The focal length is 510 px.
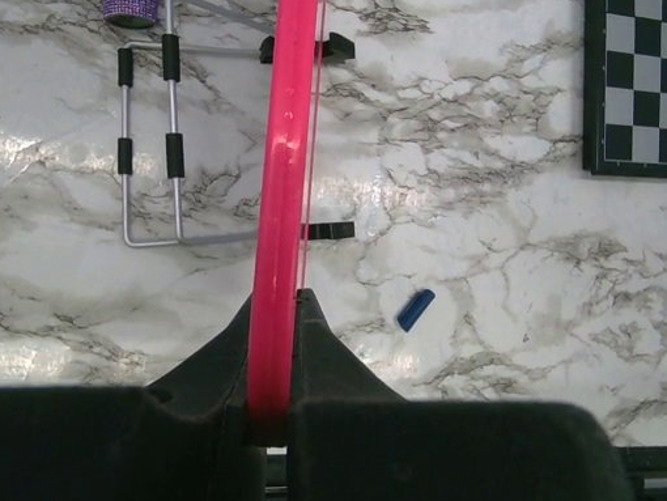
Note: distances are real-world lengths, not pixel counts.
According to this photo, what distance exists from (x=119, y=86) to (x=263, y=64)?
0.367 ft

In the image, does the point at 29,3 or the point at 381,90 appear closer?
the point at 29,3

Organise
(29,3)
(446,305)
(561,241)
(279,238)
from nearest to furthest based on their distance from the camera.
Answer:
(279,238) < (29,3) < (446,305) < (561,241)

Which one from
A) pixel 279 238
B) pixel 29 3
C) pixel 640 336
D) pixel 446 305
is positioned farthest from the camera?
pixel 640 336

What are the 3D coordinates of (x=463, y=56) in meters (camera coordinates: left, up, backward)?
(-0.119, 0.177, -0.467)

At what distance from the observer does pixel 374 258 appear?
0.446m

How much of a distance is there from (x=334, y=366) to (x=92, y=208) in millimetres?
331

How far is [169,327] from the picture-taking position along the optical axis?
38.7 centimetres

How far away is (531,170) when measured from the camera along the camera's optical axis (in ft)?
1.640

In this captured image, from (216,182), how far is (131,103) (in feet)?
0.279

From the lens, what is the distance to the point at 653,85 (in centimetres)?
52.2

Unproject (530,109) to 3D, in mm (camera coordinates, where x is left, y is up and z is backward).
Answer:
(-189, 136, -496)

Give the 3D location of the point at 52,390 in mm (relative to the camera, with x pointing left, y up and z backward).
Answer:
(19, -9, -34)

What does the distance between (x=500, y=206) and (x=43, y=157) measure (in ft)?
1.278

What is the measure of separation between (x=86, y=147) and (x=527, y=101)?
1.297ft

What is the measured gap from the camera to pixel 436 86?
1.503ft

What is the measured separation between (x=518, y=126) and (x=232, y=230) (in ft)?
0.954

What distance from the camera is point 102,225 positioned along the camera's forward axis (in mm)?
366

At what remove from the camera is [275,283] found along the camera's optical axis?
8.9 cm

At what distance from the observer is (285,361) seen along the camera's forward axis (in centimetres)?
8.9

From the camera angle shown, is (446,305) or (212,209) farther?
(446,305)

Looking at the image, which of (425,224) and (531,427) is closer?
(531,427)

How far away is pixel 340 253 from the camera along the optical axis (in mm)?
434
